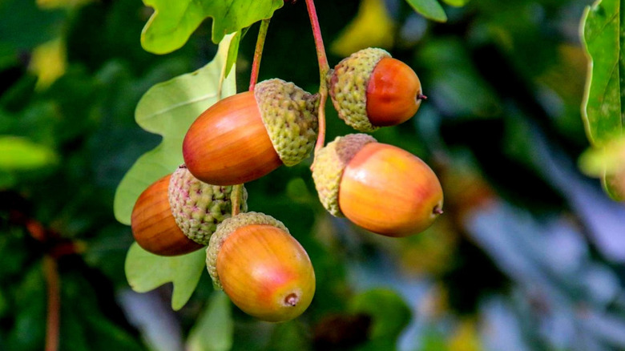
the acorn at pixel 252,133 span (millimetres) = 29
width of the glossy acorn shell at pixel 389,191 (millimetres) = 17
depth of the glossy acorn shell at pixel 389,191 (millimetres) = 206
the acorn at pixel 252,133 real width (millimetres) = 17
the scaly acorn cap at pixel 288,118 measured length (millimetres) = 17
